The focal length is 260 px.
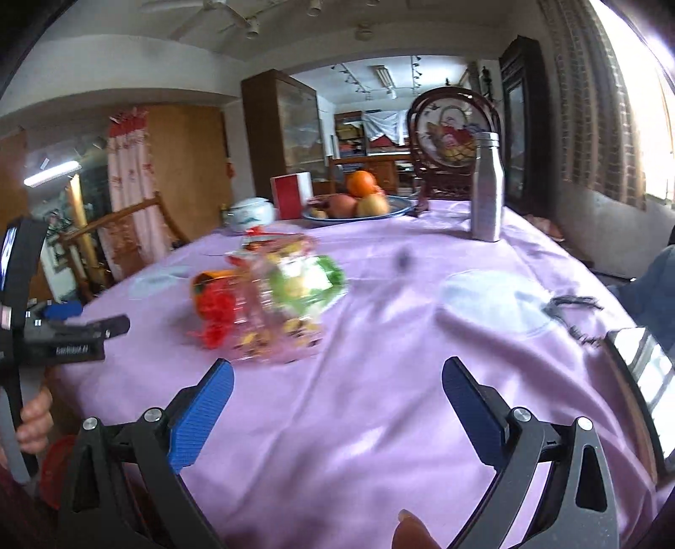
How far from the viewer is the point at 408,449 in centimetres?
12.6

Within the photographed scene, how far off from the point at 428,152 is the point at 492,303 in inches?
19.43

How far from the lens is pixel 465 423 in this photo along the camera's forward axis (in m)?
0.081

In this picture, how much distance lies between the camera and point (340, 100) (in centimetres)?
402.7

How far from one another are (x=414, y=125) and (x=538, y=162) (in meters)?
1.328

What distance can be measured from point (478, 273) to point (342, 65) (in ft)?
11.981

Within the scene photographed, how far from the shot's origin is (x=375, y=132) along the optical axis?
4.542 meters

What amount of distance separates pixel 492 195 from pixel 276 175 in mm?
2433

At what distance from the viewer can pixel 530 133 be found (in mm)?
1110

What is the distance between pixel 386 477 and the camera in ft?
0.359

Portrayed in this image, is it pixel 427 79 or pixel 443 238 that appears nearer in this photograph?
pixel 443 238

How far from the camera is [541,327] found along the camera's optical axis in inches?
7.71

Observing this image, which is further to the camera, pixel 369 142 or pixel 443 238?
pixel 369 142

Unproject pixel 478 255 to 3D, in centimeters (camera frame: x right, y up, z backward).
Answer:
(22.2, 5.3, -37.2)

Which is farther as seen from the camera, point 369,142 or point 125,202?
point 369,142

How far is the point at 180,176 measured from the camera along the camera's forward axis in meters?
1.849

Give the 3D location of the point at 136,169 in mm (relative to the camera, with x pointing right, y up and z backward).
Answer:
(-1551, 904, -1378)

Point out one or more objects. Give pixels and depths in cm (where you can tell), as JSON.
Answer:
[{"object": "red basket", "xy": [57, 469]}, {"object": "black hair tie", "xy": [575, 300]}, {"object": "metal bottle", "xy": [487, 190], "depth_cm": 40.1}, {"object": "phone", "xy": [646, 372]}, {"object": "clear plastic lid", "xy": [494, 304]}]
